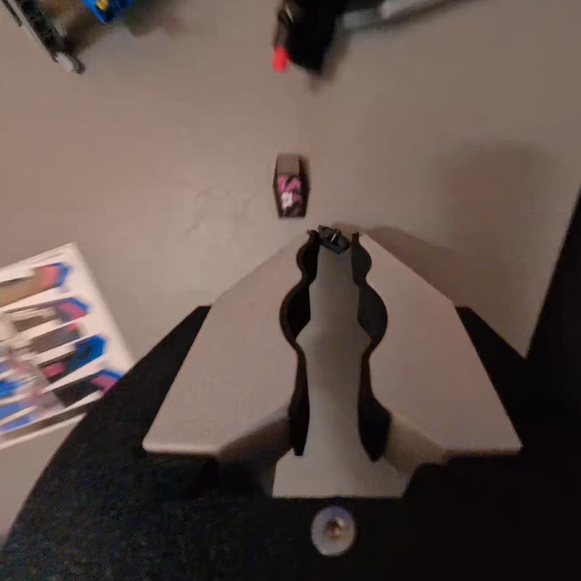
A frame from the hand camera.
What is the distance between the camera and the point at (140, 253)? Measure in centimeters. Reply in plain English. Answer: In camera coordinates, the point at (140, 253) has a depth of 17.8 centimetres.
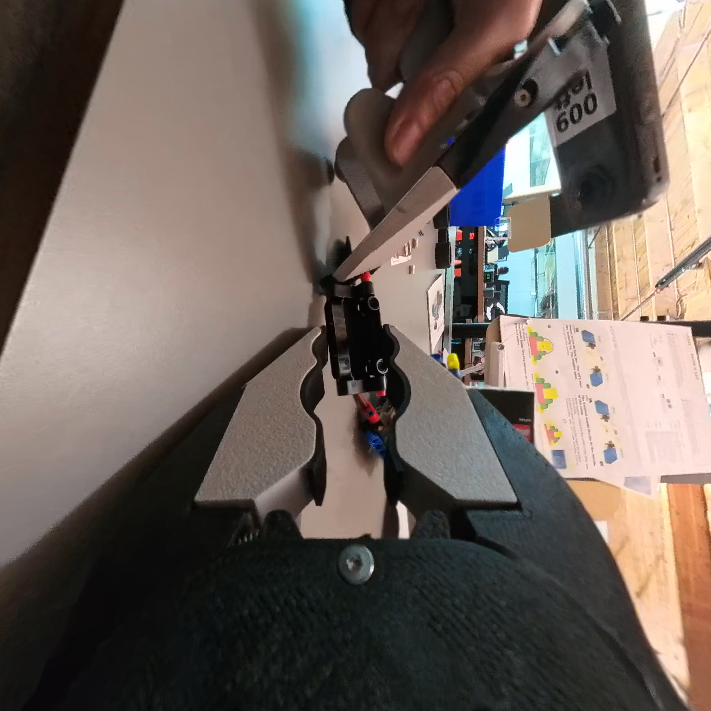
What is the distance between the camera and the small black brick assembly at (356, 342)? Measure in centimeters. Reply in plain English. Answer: In camera coordinates, the small black brick assembly at (356, 342) has a depth of 15.2 centimetres.
